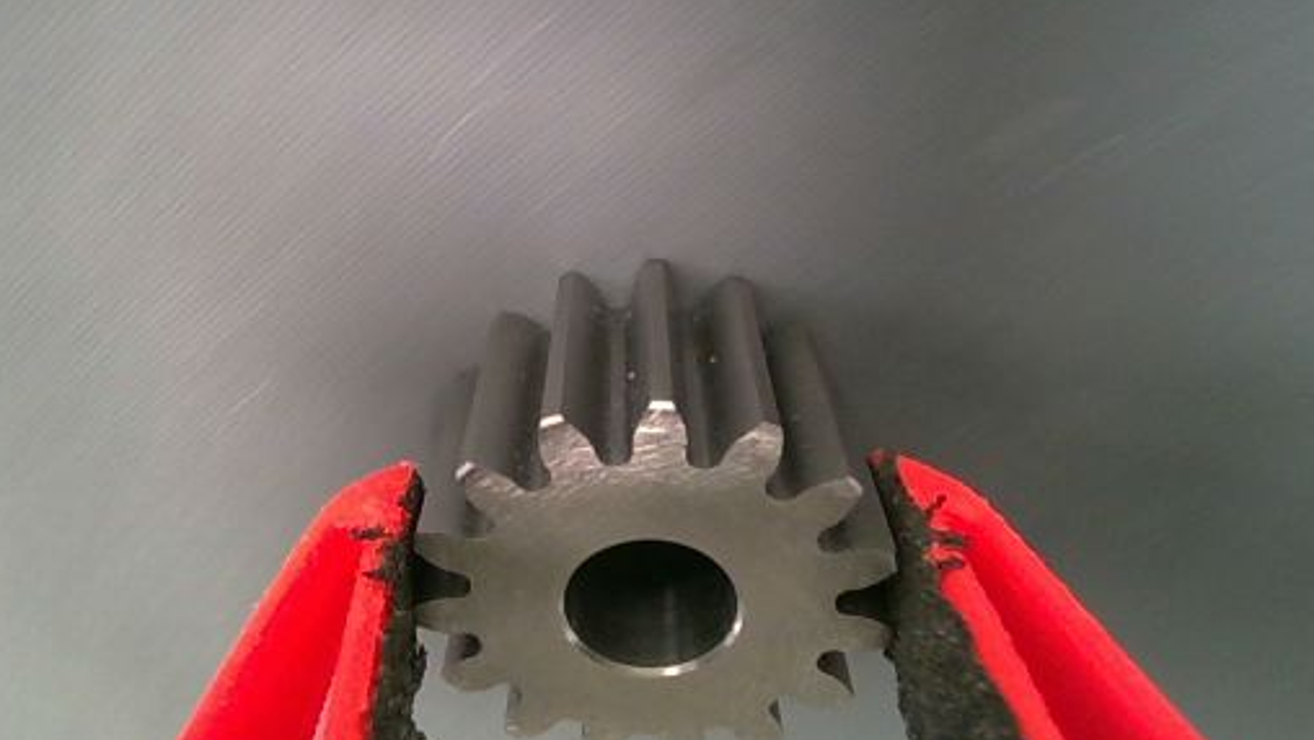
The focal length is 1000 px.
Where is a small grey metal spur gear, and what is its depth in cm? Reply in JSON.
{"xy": [658, 580], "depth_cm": 9.3}
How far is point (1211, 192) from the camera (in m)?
0.10
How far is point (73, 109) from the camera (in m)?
0.10
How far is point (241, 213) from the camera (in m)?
0.10
